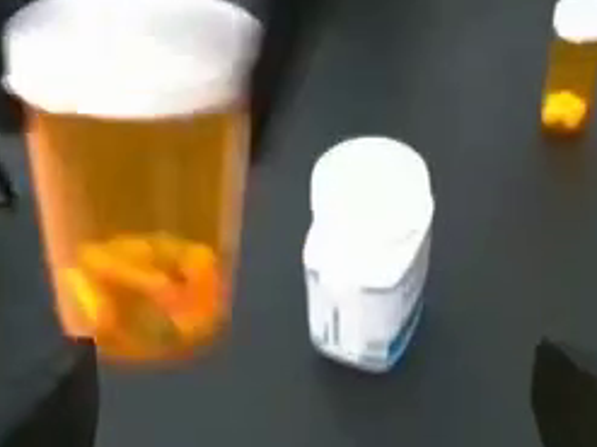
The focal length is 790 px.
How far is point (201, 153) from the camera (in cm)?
13.5
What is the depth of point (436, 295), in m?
0.331
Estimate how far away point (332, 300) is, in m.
0.284
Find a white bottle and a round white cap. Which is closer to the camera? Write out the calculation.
White bottle: at (373, 206), depth ≈ 26.4 cm
Round white cap: at (583, 10), depth ≈ 34.5 cm
Depths: 26.4 < 34.5
Closer: white bottle
